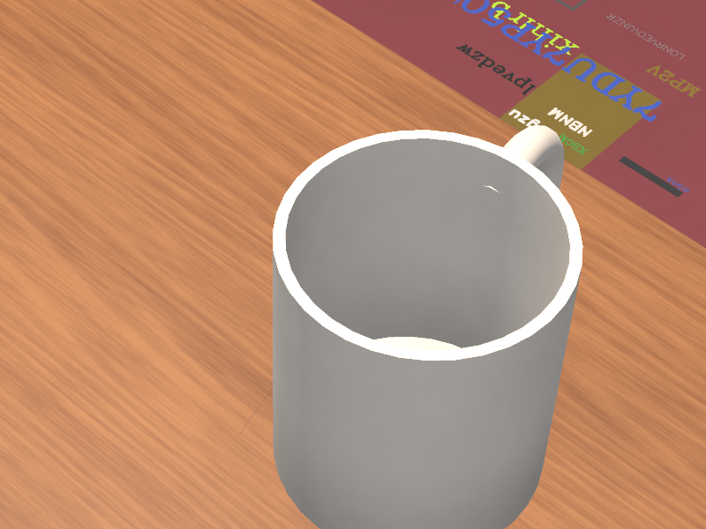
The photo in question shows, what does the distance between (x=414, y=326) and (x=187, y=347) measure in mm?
64

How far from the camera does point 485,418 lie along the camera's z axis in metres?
0.427

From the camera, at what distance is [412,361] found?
406mm

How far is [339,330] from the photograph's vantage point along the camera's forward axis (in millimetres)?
410

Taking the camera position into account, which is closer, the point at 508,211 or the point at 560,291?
the point at 560,291

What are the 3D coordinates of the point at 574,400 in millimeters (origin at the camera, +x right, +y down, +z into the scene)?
(62, 38, 503)

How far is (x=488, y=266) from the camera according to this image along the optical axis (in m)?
0.479

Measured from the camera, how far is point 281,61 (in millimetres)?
591

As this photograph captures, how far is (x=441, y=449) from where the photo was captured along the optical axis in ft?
1.416

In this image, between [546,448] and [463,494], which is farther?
[546,448]

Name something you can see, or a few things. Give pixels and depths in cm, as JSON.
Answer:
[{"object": "mug", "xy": [422, 283], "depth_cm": 49.3}]

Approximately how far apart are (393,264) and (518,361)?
0.079 m

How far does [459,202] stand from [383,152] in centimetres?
2.7

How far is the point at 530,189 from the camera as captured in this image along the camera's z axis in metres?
0.448

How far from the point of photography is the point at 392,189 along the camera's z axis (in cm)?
46.5

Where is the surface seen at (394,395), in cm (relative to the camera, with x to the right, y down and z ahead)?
(1.0, 3.0, 41.6)

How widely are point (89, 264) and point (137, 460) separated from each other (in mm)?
72

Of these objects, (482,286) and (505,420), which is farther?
(482,286)
